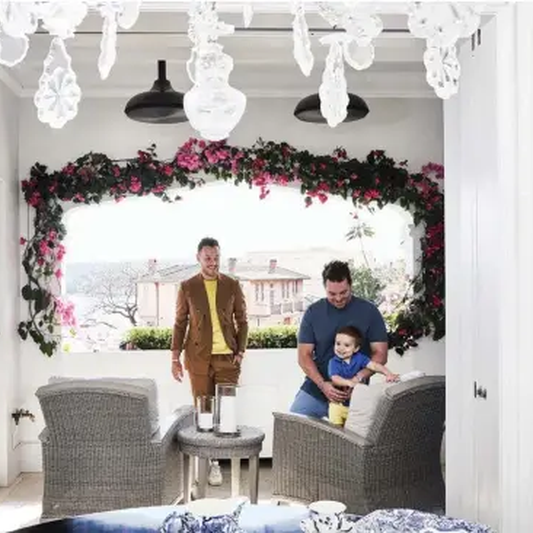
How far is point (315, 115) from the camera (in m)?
4.125
